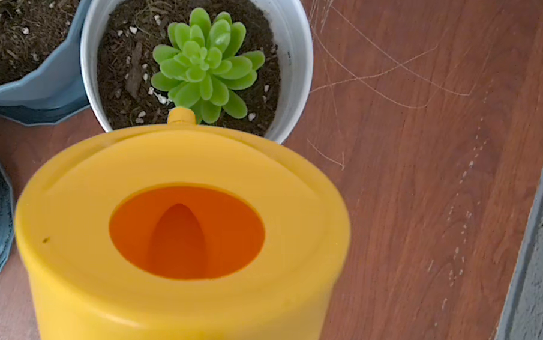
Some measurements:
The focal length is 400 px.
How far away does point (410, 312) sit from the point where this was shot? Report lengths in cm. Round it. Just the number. 41
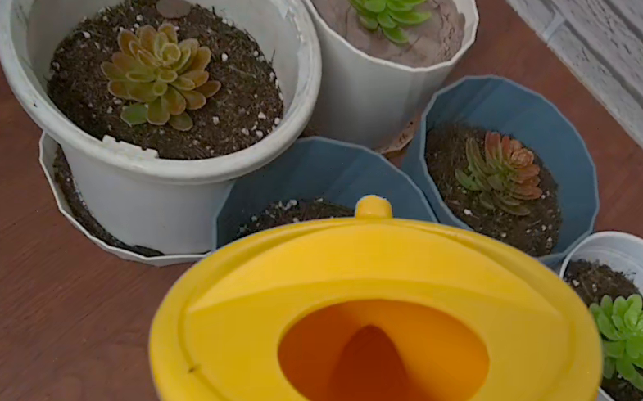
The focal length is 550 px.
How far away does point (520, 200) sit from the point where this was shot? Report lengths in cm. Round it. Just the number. 39
